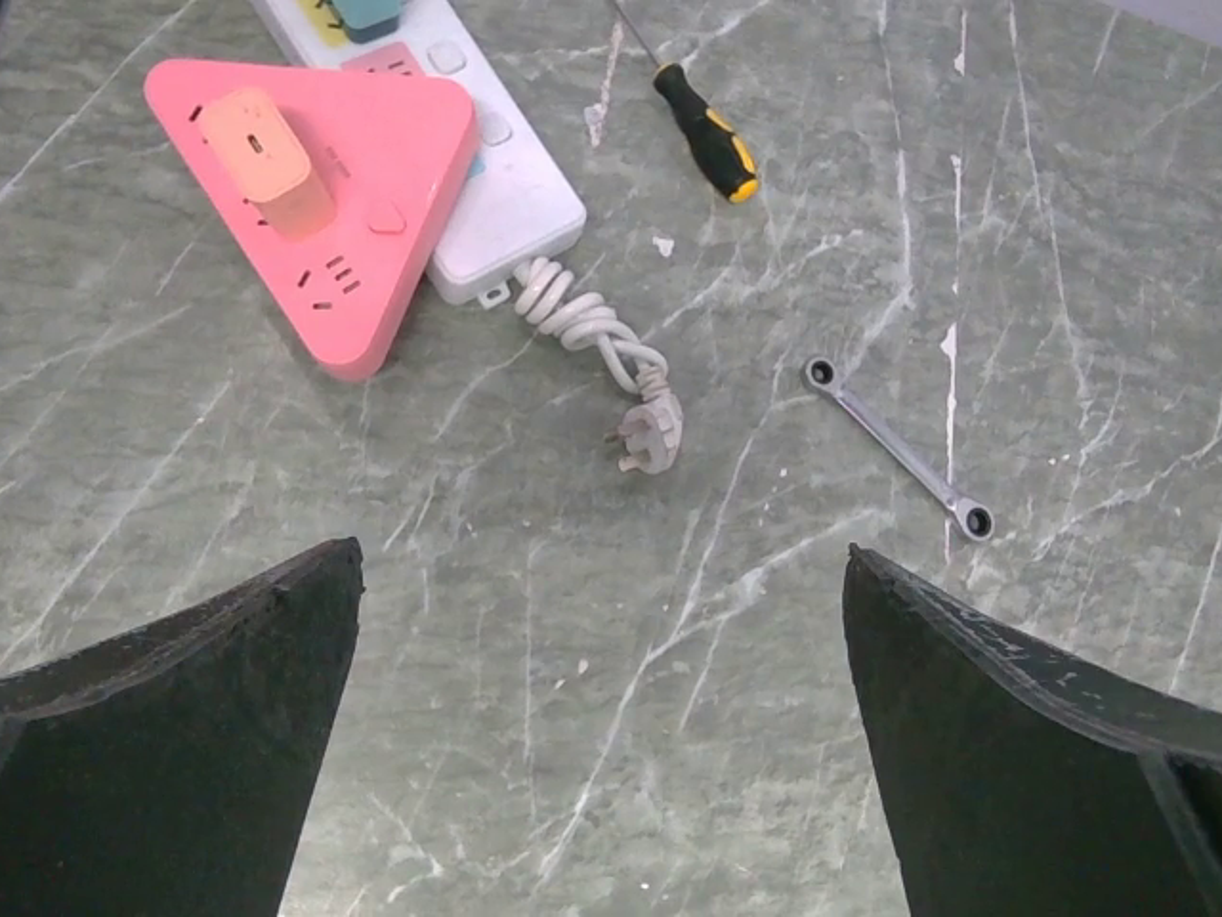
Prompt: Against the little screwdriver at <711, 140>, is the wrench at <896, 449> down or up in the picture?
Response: down

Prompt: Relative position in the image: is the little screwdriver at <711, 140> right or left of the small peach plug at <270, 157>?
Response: right

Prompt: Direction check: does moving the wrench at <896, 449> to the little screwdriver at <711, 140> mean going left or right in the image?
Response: left

